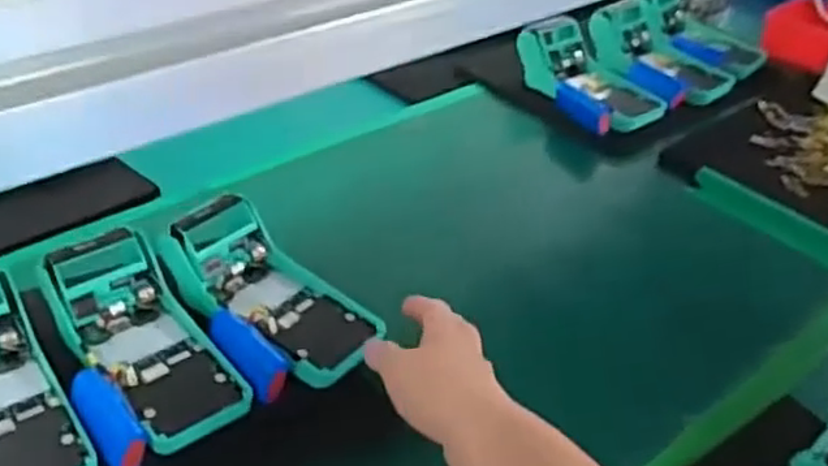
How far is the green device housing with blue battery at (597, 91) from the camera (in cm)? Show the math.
Edges: (524, 28), (636, 131)
Real size: about 17.4 cm
Size in the image = sqrt((636 - 524)^2 + (131 - 28)^2) = 152 px
Focal length: about 820 px
Distance from the camera = focal length * real size / size in the image = 820 * 17.4 / 152 = 93.9 cm
